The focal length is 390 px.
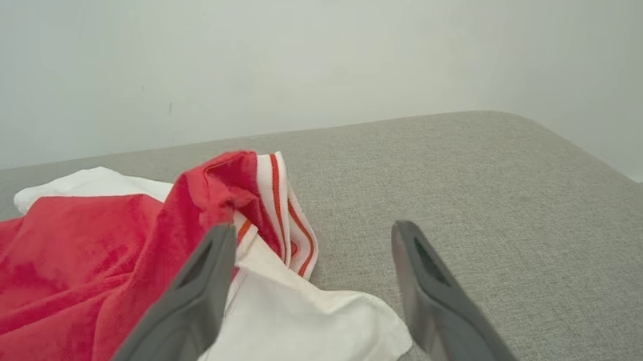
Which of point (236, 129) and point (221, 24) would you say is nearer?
point (221, 24)

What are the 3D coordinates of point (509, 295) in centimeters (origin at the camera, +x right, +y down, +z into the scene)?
(11.6, 7.1, 23.1)

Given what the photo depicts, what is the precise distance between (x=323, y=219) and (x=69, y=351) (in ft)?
0.611

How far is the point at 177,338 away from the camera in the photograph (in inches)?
2.89

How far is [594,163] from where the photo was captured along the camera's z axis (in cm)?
38.9

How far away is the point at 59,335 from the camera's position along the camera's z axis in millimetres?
188

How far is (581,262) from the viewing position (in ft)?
0.827

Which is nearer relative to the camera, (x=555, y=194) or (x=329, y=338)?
(x=329, y=338)

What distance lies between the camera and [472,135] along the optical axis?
44.5 centimetres

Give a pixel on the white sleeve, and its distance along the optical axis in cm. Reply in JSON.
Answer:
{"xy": [288, 360], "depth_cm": 18.5}

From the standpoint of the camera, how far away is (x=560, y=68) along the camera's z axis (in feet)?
2.306

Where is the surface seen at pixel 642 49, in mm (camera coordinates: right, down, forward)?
(585, -241, 708)

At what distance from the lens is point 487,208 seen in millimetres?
309

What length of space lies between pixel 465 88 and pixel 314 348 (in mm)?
624

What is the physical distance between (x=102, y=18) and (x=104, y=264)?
1.633 ft

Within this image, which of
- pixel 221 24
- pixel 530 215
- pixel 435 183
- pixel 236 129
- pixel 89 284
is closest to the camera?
pixel 89 284

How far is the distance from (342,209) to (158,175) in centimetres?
20.0

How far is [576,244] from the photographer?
0.268 metres
